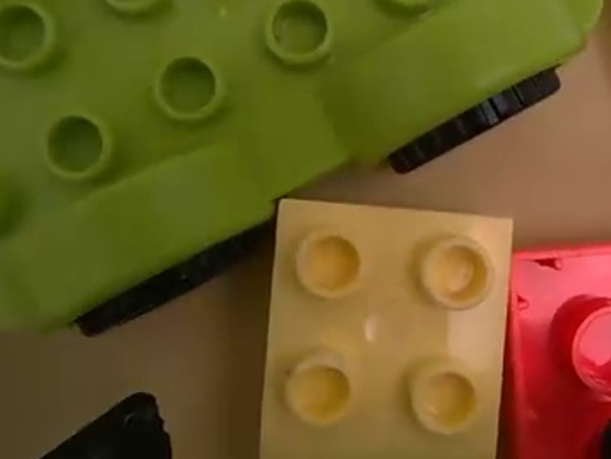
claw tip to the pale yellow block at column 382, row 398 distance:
0.009 m.
